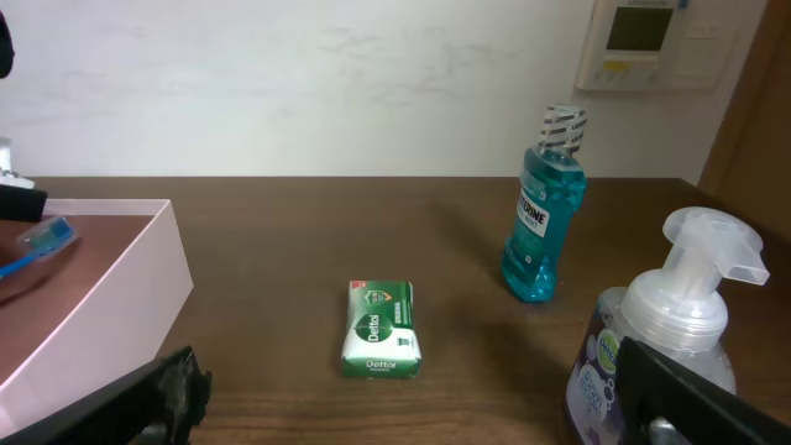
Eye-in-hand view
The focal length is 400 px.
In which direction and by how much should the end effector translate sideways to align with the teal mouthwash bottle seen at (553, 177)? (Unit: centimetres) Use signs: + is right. +13.0
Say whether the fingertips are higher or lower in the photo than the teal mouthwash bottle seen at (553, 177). lower
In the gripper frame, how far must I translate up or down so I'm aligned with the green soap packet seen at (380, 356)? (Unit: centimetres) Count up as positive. -13.4
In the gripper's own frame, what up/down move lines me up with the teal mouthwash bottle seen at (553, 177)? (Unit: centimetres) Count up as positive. -3.2
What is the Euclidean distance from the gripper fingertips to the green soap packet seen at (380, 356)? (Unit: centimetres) 19.9
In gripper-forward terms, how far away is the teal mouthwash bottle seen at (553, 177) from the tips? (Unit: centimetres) 24.3
